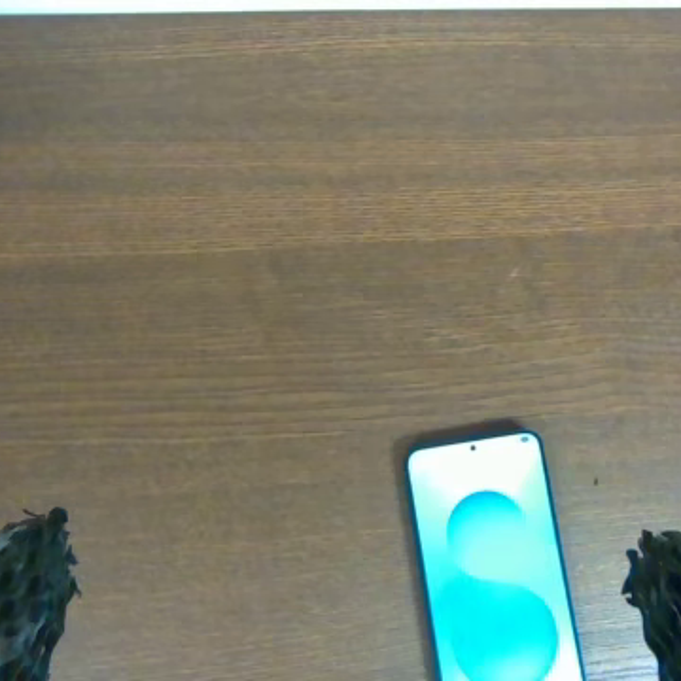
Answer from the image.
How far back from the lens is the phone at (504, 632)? 31.4cm
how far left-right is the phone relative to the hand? Right: 7.2cm
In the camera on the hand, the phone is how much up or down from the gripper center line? Down: 20.1cm
